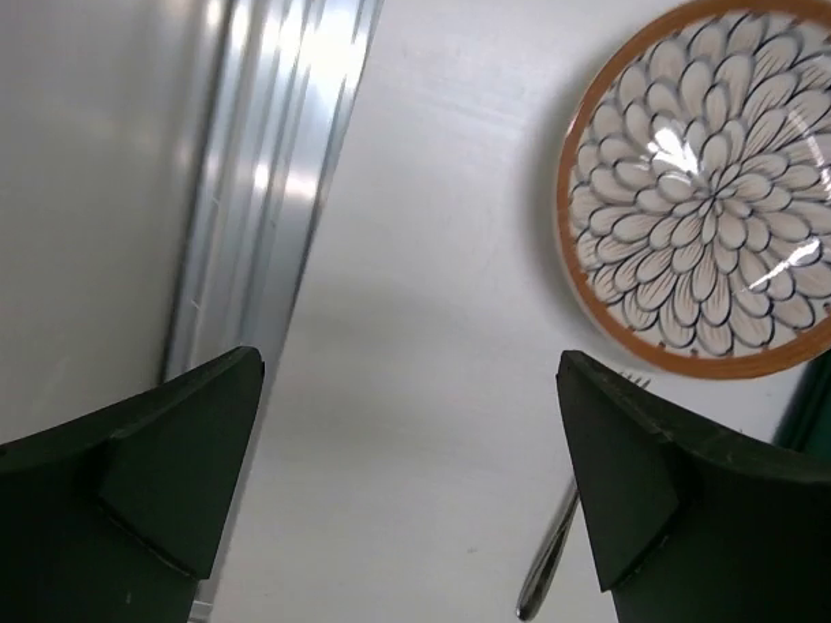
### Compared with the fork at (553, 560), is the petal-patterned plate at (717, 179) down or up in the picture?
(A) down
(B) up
B

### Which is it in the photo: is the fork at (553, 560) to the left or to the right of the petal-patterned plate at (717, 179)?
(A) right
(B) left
B

